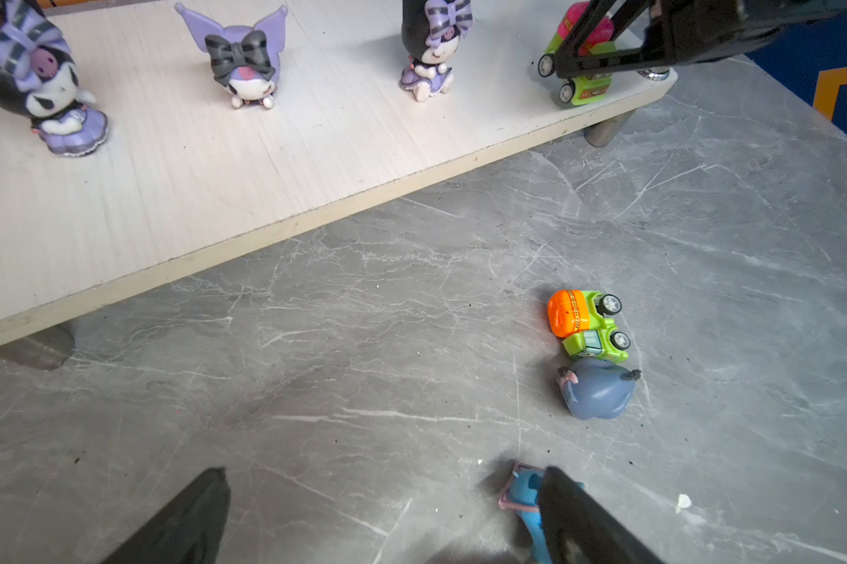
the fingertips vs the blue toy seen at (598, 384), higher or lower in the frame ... lower
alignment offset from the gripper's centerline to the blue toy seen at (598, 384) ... right 4.9 inches, down 1.7 inches
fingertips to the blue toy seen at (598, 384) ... 6.3 inches
